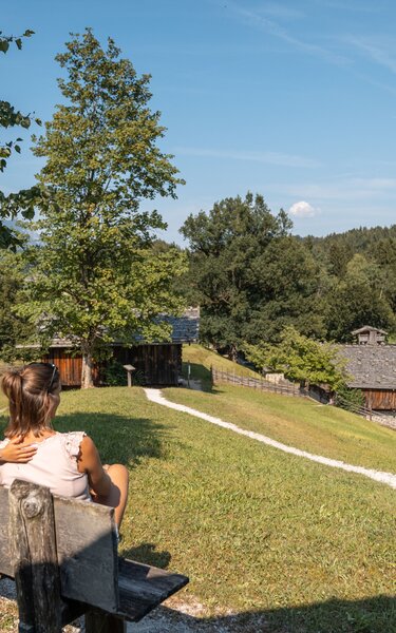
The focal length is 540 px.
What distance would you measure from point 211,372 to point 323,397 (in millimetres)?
10614

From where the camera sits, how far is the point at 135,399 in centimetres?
2472

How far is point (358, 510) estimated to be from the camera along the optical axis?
32.3ft

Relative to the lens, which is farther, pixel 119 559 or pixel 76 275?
pixel 76 275

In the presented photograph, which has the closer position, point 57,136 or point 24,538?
point 24,538

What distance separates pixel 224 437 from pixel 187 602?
1132 cm

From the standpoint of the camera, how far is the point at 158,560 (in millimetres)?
7180

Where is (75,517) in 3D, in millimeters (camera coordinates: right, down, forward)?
(-725, 1191, 3225)

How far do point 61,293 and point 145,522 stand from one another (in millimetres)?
21461

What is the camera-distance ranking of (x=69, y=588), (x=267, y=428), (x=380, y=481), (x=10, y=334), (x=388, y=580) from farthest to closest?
(x=10, y=334) → (x=267, y=428) → (x=380, y=481) → (x=388, y=580) → (x=69, y=588)

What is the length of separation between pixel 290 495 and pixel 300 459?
279 inches

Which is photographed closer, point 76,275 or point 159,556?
point 159,556

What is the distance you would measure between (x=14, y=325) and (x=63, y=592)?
1549 inches

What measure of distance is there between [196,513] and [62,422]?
9.46 meters

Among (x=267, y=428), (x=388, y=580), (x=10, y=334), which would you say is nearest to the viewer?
(x=388, y=580)

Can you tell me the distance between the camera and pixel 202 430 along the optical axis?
59.5 ft

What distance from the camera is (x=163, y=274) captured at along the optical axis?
95.6 ft

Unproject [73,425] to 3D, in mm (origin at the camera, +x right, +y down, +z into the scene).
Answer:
(-3771, 3308, 16484)

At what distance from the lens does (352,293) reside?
245 ft

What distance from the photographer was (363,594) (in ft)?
21.7

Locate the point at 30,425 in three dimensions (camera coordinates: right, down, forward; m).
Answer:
(-1.25, 0.81, 4.06)

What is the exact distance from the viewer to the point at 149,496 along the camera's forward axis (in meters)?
9.49

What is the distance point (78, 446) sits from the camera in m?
4.04
